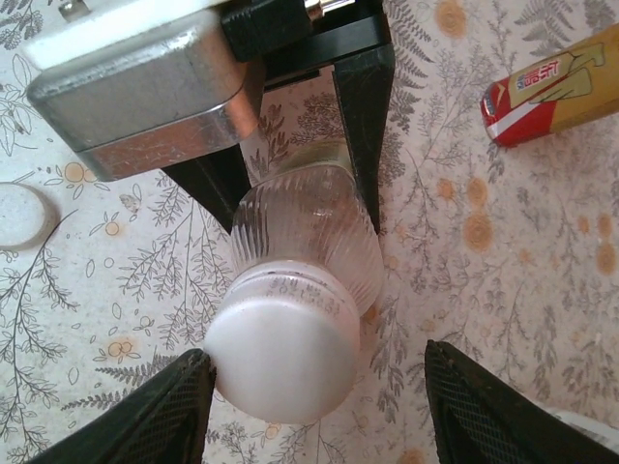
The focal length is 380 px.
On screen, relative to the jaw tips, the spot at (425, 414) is lower.
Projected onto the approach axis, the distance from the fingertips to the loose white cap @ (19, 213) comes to 127 mm.
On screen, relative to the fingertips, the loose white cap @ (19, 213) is higher.
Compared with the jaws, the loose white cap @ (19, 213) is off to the left.
